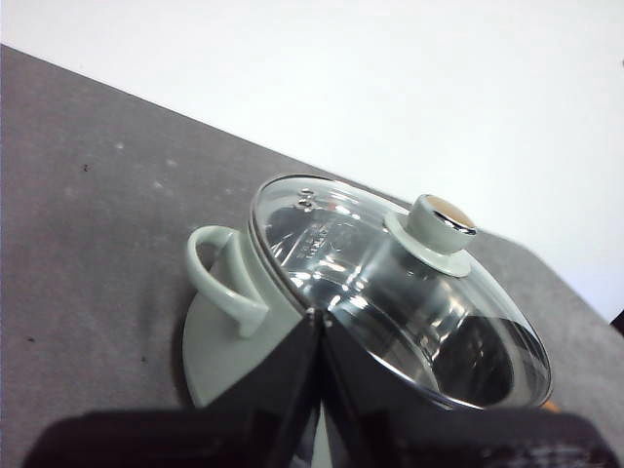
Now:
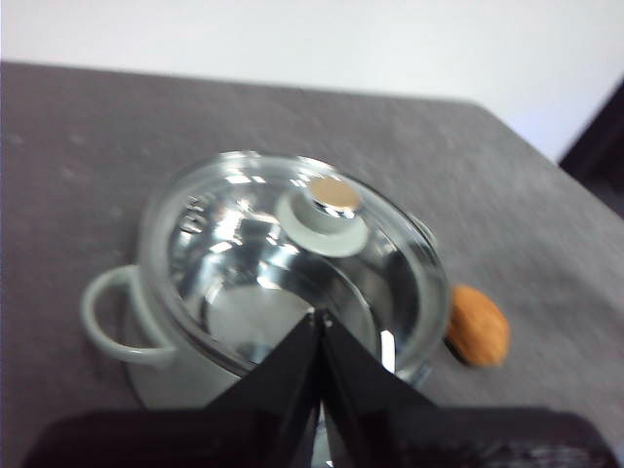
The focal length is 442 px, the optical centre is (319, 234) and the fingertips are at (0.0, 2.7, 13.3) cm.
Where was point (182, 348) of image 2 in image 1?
[278, 306]
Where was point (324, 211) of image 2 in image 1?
[441, 219]
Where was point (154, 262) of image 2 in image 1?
[260, 223]
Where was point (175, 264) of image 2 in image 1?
[274, 240]
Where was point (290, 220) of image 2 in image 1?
[397, 230]
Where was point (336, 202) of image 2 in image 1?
[453, 216]
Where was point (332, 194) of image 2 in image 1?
[449, 210]
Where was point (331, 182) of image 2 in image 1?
[446, 204]
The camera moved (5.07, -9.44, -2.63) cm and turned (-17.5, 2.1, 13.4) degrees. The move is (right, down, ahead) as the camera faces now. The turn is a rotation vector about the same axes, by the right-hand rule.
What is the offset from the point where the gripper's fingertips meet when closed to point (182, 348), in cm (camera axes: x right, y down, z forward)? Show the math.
Same point in image 1: (278, 306)
Lens distortion: small
Corrected for the turn = (278, 306) rotated by (17.5, -2.1, -13.4) degrees = (264, 181)
Shift in y = 181 − 348 = -167 px
Pixels from centre = 181 − 234 = -53 px
Depth = (focal length × move down − pixels from centre × move ahead) / shift = (442 × (-9.44) − (-53) × (-2.63)) / (-167) = (-4172.48 − 139.39) / (-167) = -4311.87 / (-167) = 25.8 cm
Right of the camera = (x − centre x) × depth / focal length = (182 − 319) × 25.8 / 442 = -8.0 cm
Down from the camera = (y − centre y) × depth / focal length = (348 − 234) × 25.8 / 442 = 6.7 cm
Offset = (right, down, depth) − fingertips = (-8.0, 6.7, 25.8) − (0.0, 2.7, 13.3) = (-8.0, 4.0, 12.5) cm
If I closed now, would that point be between the fingertips? no
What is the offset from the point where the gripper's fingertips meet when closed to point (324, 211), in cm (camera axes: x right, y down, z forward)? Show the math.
Same point in image 1: (441, 219)
Lens distortion: small
Corrected for the turn = (441, 219) rotated by (17.5, -2.1, -13.4) degrees = (408, 51)
Shift in y = 51 − 211 = -160 px
Pixels from centre = 51 − 234 = -183 px
Depth = (focal length × move down − pixels from centre × move ahead) / shift = (442 × (-9.44) − (-183) × (-2.63)) / (-160) = (-4172.48 − 481.29) / (-160) = -4653.77 / (-160) = 29.1 cm
Right of the camera = (x − centre x) × depth / focal length = (324 − 319) × 29.1 / 442 = 0.3 cm
Down from the camera = (y − centre y) × depth / focal length = (211 − 234) × 29.1 / 442 = -1.5 cm
Offset = (right, down, depth) − fingertips = (0.3, -1.5, 29.1) − (0.0, 2.7, 13.3) = (0.3, -4.2, 15.8) cm
If I closed now, would that point be between the fingertips? no
